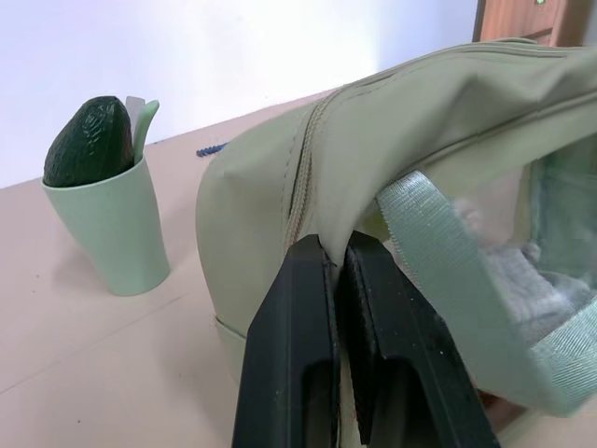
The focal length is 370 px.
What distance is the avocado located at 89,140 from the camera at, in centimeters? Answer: Estimated at 25cm.
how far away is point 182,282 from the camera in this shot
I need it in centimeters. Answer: Around 31cm.
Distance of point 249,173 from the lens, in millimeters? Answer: That's 123mm.
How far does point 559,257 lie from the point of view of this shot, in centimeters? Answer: The camera is 20cm from point 559,257.
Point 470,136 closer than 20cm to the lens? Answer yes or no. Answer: Yes.
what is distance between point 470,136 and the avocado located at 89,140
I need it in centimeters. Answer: It comes to 24cm.
